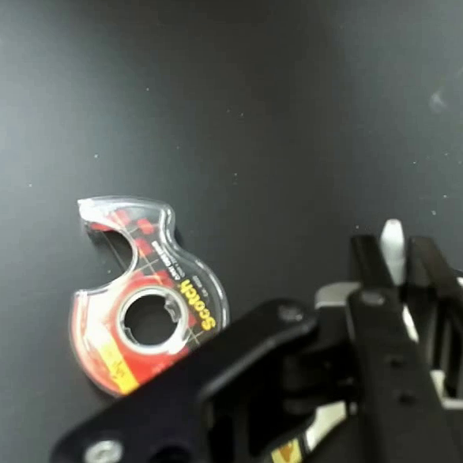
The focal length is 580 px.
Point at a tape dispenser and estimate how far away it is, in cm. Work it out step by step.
Position in the image: (167, 274)
Opposite edges: (70, 318), (179, 247)
Apparent size = √((179 - 70)² + (318 - 247)²) = 130 px
True size ≈ 5.4 cm
Depth = focal length × true size / apparent size = 580 × 5.4 / 130 = 24.1 cm
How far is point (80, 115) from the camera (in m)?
0.288
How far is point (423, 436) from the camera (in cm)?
7.8
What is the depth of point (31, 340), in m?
0.245
